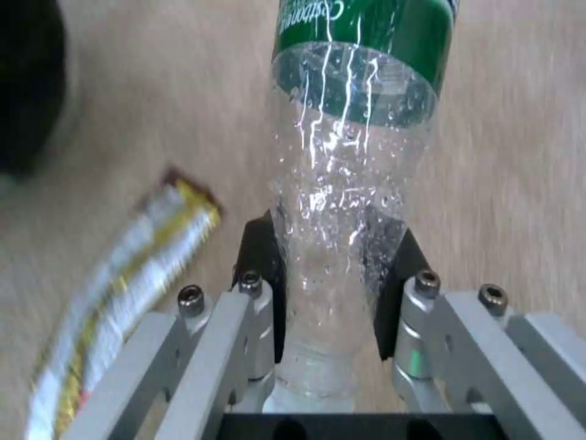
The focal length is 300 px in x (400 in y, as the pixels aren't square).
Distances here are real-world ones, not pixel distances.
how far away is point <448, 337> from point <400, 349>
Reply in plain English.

About 0.8 inches.

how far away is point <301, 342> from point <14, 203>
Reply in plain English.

About 13.6 inches.

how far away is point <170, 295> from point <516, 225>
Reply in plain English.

About 12.0 inches.

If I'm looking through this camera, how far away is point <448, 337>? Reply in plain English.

3.0 inches from the camera.

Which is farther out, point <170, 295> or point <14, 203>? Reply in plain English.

Point <14, 203> is deeper.

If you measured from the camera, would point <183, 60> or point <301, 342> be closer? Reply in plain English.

Point <301, 342> is nearer.

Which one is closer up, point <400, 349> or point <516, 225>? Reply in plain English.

Point <400, 349>, it seems.

